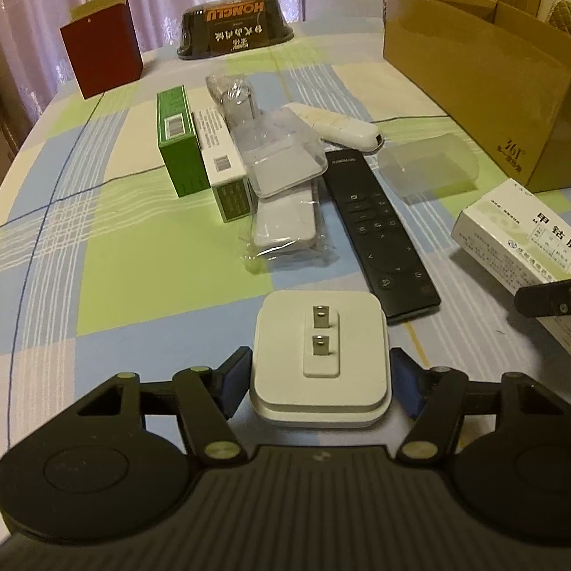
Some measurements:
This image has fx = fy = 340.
[request] If the camera moved only as far as the white plug adapter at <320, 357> is away, would it still fall short of the black remote at <398, 280>?
[reply] Yes
[request] Assuming they are the same real size, which would fill less of this camera's frame, the black remote at <398, 280> or the white plug adapter?
[reply] The black remote
[request] Of left or right, which half of the picture lacks the black remote at <398, 280>?
[reply] Left
